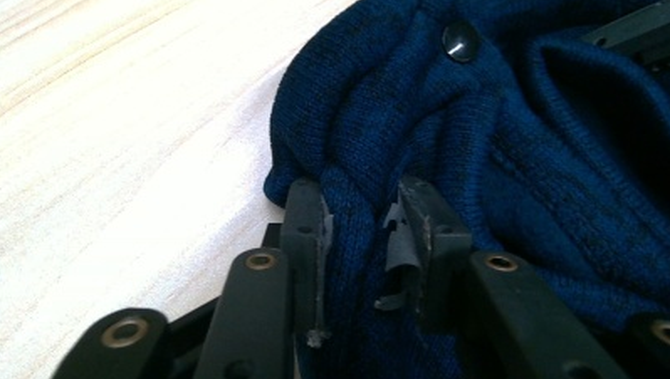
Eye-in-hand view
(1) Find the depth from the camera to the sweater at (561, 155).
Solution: about 9.4 cm
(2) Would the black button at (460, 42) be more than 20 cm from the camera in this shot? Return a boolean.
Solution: false
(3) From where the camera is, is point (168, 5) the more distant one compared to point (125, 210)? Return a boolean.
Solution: true
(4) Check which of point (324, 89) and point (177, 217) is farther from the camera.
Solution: point (177, 217)
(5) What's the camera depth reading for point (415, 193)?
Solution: about 8.6 cm
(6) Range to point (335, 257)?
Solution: about 8.2 cm
